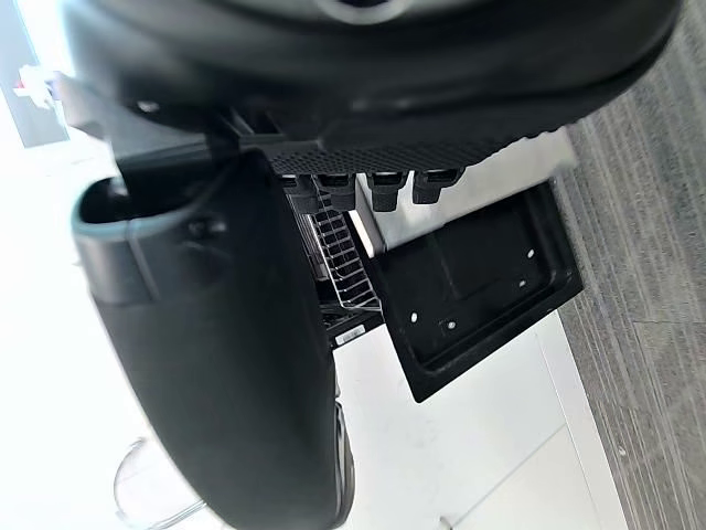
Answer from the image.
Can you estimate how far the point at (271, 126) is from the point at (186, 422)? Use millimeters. ~49 millimeters
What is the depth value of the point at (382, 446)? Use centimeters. ~60.2 centimeters
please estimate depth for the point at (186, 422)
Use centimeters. ~5.2 centimeters
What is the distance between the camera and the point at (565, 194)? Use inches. ~31.9 inches
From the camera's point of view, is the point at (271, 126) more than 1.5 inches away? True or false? True
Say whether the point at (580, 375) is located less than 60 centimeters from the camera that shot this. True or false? False
